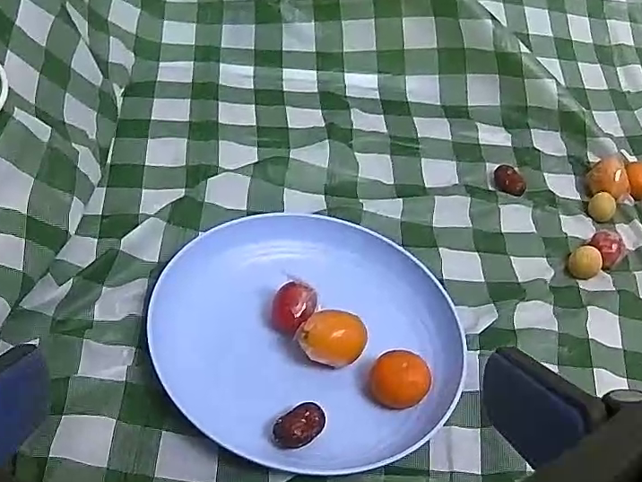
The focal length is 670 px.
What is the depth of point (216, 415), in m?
0.363
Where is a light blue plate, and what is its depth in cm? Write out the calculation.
Position in the image: (203, 363)
Edge pixels: (144, 336), (466, 354)
Size in the image = sqrt((466 - 144)^2 + (354 - 336)^2) = 323 px
True size: about 19.7 cm
Distance = focal length * true size / size in the image = 670 * 19.7 / 323 = 40.9 cm
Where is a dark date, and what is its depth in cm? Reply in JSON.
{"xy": [299, 425], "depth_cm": 34.9}
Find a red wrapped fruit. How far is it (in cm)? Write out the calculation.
Position in the image: (294, 304)
Edge pixels: (272, 327), (309, 285)
Size in the image = sqrt((309 - 272)^2 + (327 - 285)^2) = 56 px
True size: about 3.5 cm
Distance = focal length * true size / size in the image = 670 * 3.5 / 56 = 41.9 cm
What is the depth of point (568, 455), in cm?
7.7
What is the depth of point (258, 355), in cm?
40.0
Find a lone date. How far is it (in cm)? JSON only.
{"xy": [509, 179], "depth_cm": 55.1}
